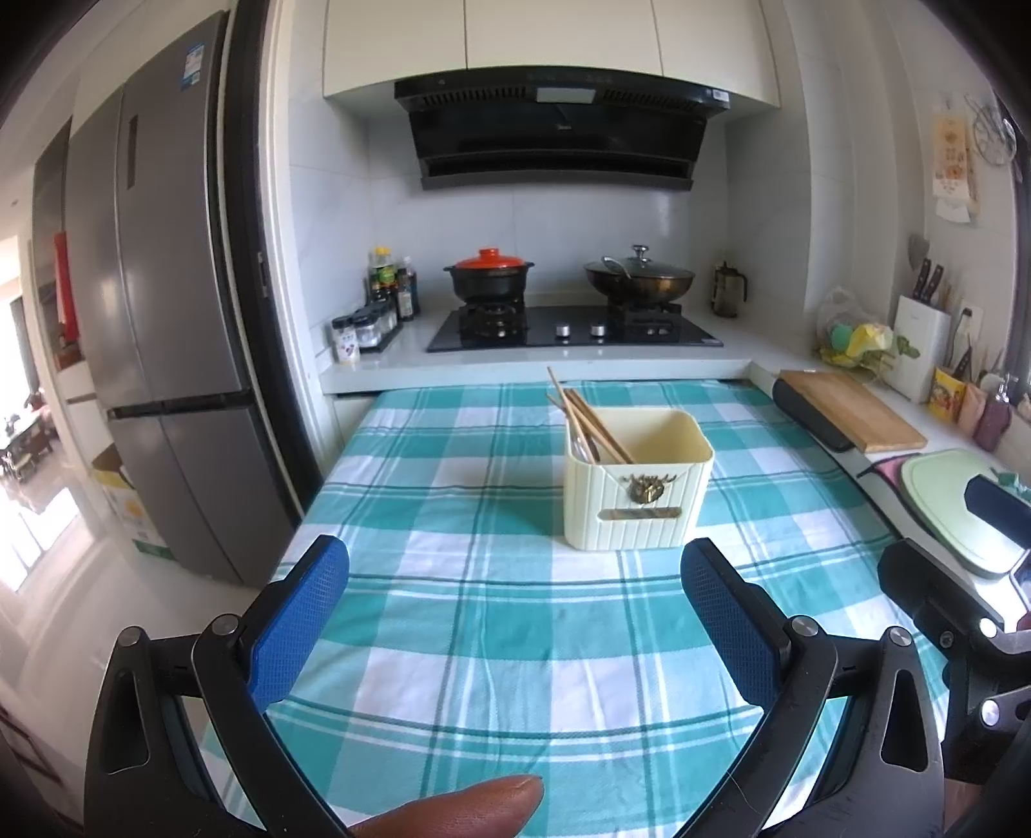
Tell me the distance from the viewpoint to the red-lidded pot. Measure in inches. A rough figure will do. From the viewpoint of this photo, the red-lidded pot is 39 inches away.
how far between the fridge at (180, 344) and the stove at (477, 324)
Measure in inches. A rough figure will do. The real-world distance between the fridge at (180, 344) and the stove at (477, 324) is approximately 32 inches.
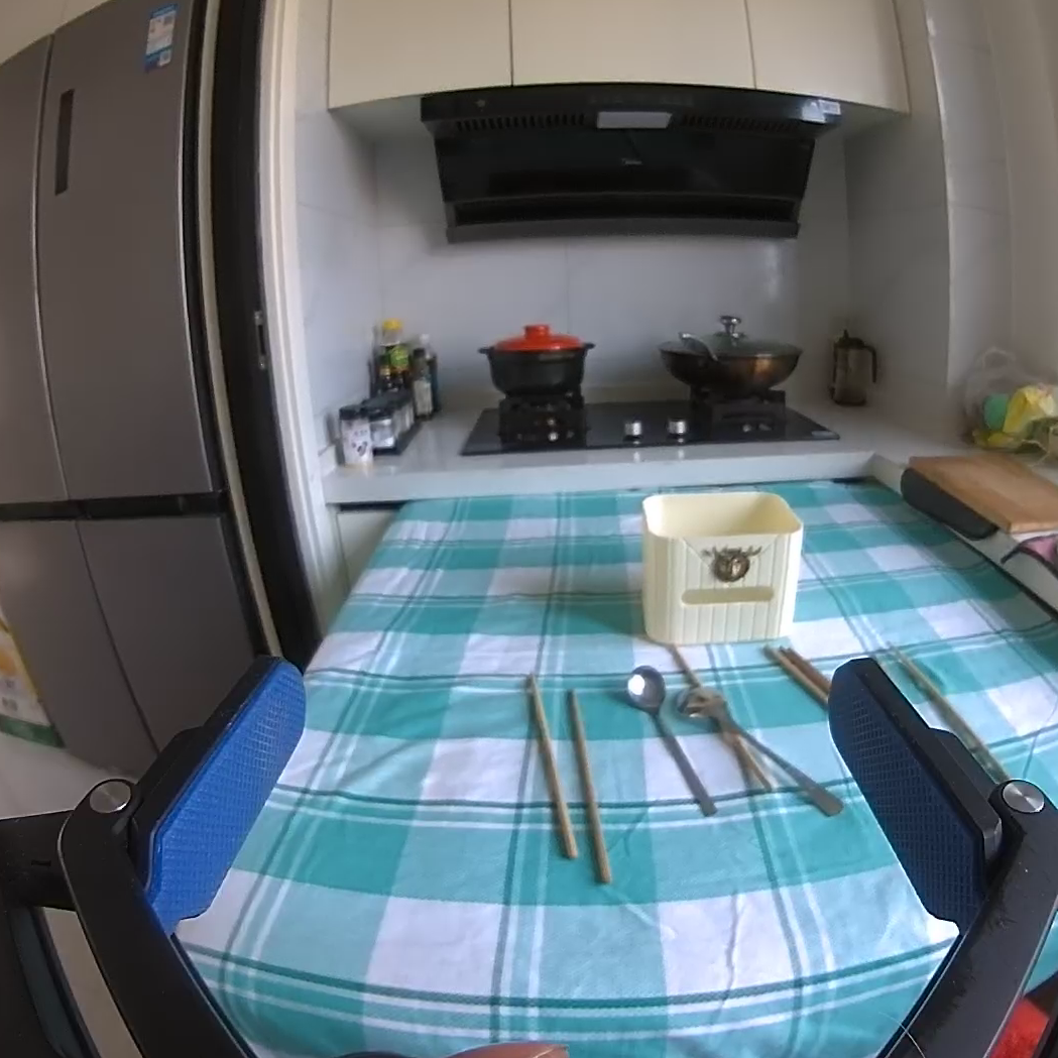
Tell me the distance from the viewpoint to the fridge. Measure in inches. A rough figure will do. From the viewpoint of this photo, the fridge is 33 inches away.
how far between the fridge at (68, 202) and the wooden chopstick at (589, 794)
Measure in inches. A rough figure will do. The real-world distance between the fridge at (68, 202) and the wooden chopstick at (589, 794) is approximately 52 inches.
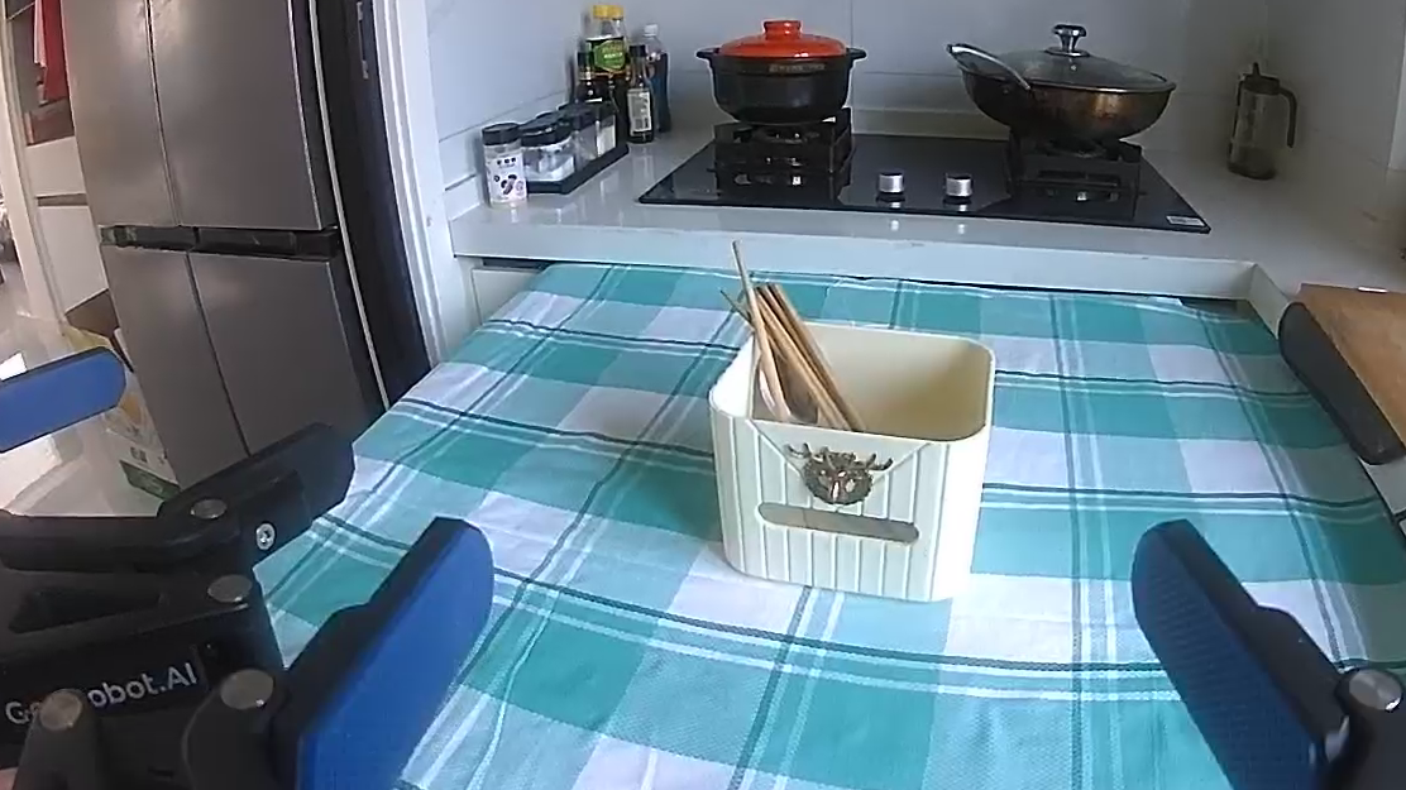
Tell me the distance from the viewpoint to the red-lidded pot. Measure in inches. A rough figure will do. From the viewpoint of this photo, the red-lidded pot is 42 inches away.
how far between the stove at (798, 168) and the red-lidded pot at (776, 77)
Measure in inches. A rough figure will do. The real-world distance between the stove at (798, 168) and the red-lidded pot at (776, 77) is approximately 5 inches.
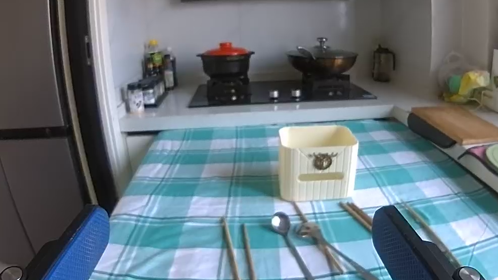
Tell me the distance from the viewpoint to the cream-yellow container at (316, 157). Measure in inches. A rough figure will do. From the viewpoint of this photo, the cream-yellow container at (316, 157) is 24 inches away.
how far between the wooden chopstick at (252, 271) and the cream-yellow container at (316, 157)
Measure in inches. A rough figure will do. The real-world distance between the wooden chopstick at (252, 271) and the cream-yellow container at (316, 157) is approximately 10 inches.
